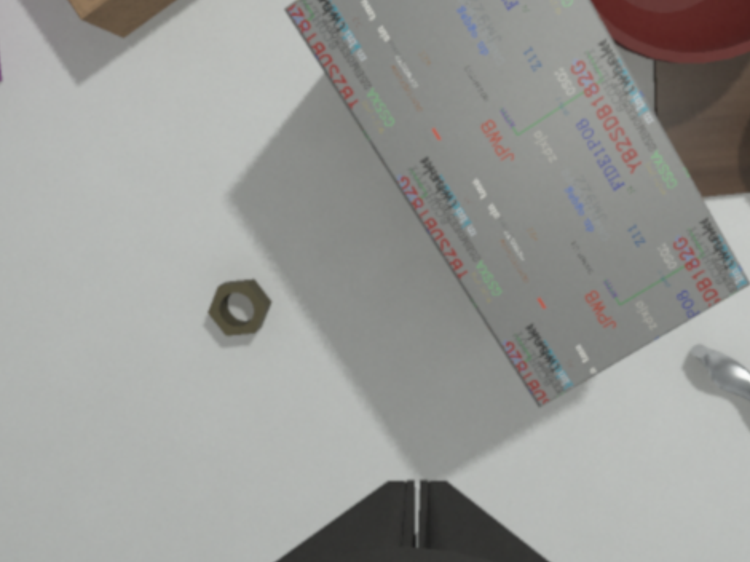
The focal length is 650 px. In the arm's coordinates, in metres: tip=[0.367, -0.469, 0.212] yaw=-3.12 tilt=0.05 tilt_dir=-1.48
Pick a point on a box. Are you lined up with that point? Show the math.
Box: pixel (517, 134)
Spot straight below the gripper: (425, 354)
Error right in the picture: about 0.026 m
Error up in the picture: about 0.078 m
Picture right, in the arm's axes = (cos(yaw), sin(yaw)) = (cos(-3.12), sin(-3.12)) = (-1.000, -0.022)
Picture up, in the arm's axes = (-sin(yaw), cos(yaw)) = (0.022, -1.000)
Move = error right * picture right + error up * picture up = 0.026 * (-1.000, -0.022) + 0.078 * (0.022, -1.000) = (-0.024, -0.079) m
New position = tip + move = (0.367, -0.469) + (-0.024, -0.079) = (0.343, -0.548) m
Distance to move = sqrt((-0.024)^2 + (-0.079)^2) = 0.083 m
Lined up (within 0.02 m)? 0.083 >= 0.02, so no
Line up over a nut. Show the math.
Nut: pixel (227, 318)
Spot straight below the gripper: (425, 354)
Error right in the picture: about -0.075 m
Error up in the picture: about 0.017 m
Picture right, in the arm's axes = (cos(yaw), sin(yaw)) = (cos(-3.12), sin(-3.12)) = (-1.000, -0.022)
Picture up, in the arm's axes = (-sin(yaw), cos(yaw)) = (0.022, -1.000)
Move = error right * picture right + error up * picture up = -0.075 * (-1.000, -0.022) + 0.017 * (0.022, -1.000) = (0.075, -0.015) m
New position = tip + move = (0.367, -0.469) + (0.075, -0.015) = (0.442, -0.484) m
Distance to move = sqrt(0.075^2 + (-0.015)^2) = 0.076 m
Lined up before moving (within 0.02 m)? 0.076 >= 0.02, so no
